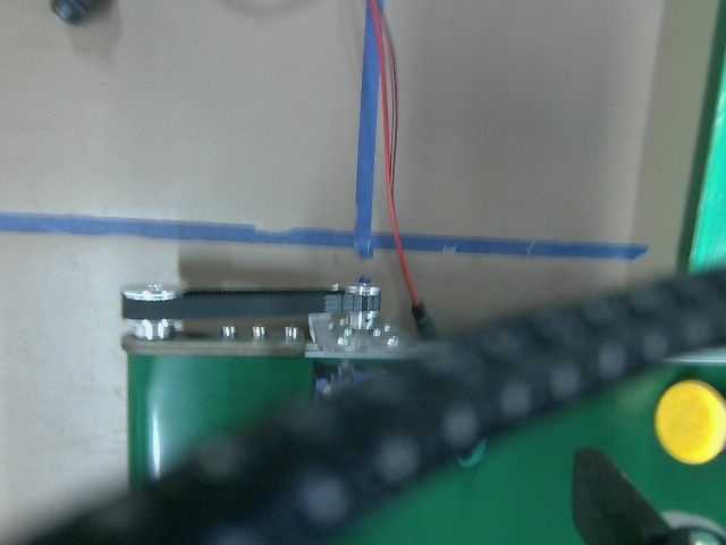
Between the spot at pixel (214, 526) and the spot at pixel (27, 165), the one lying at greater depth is the spot at pixel (27, 165).
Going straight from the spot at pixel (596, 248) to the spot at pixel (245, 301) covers 22.3 cm.
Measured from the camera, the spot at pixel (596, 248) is 33.5 cm away.
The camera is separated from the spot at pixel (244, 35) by 28.6 cm.
